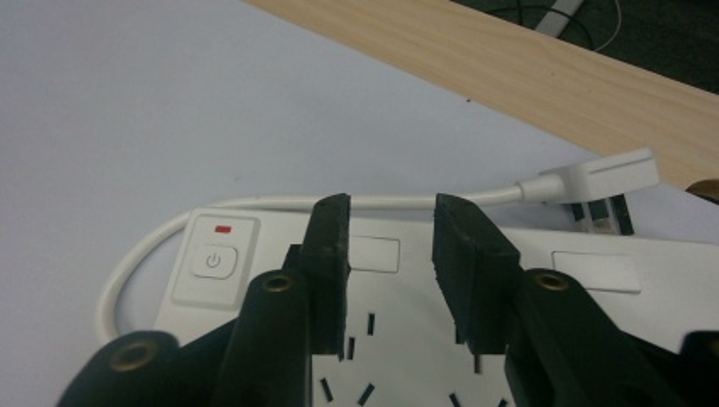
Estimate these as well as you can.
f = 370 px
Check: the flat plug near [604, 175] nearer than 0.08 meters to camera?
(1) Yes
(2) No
(2) No

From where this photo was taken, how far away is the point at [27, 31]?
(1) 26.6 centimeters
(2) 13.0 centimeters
(1) 26.6 centimeters

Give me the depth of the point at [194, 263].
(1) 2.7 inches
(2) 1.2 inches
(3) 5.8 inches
(3) 5.8 inches

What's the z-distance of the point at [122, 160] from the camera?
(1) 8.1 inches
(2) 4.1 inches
(1) 8.1 inches

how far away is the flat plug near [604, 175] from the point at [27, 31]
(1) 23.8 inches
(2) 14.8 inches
(2) 14.8 inches

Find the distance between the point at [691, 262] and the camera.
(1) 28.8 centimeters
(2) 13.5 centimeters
(2) 13.5 centimeters

